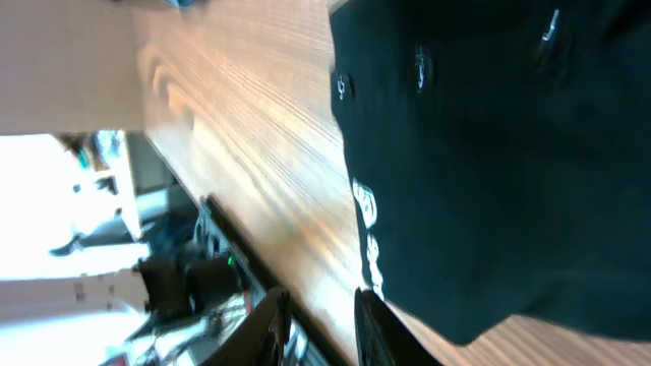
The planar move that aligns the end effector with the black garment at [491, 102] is 8.1 centimetres right and 4.0 centimetres up.
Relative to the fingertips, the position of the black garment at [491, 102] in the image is higher.
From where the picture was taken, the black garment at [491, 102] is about 15.8 centimetres away.
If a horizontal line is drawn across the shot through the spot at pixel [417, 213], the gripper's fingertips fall below it.
